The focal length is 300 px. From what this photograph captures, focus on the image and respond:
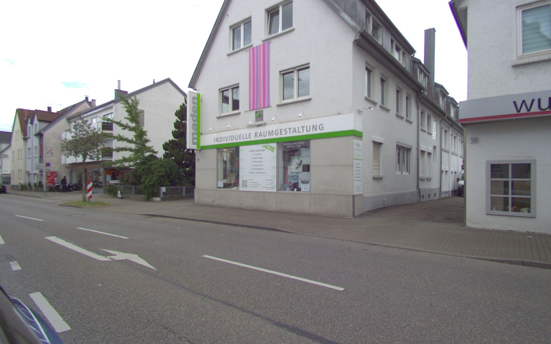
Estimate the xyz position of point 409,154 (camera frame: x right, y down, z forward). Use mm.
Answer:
(7766, -1005, 17356)

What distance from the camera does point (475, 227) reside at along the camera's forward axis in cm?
862

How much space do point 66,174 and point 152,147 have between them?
810 inches

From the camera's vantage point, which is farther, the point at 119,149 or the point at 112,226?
the point at 119,149

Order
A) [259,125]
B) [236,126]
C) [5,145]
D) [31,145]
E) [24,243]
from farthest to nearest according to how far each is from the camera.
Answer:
[5,145] > [31,145] > [236,126] > [259,125] > [24,243]

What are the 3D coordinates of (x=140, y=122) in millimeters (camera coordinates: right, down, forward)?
(-14603, -5243, 32280)

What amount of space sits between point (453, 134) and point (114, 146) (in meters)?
33.3

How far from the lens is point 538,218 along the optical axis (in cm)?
779

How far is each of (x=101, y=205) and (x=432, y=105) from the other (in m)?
21.6

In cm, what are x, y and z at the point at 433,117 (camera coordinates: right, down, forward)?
(1114, -376, 2121)

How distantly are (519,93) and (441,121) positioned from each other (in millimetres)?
16506

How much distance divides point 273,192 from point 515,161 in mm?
8490

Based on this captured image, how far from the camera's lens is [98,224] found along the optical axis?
1059 cm

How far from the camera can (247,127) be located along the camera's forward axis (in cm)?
1456

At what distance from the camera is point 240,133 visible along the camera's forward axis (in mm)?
14770

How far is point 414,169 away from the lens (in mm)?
17435

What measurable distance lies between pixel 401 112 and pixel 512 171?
838 cm

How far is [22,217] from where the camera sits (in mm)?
12332

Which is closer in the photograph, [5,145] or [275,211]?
[275,211]

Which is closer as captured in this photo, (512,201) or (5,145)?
(512,201)

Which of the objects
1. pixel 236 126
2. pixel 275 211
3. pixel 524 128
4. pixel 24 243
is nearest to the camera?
pixel 24 243

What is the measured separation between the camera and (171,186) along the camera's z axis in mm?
20957

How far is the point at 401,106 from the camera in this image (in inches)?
627
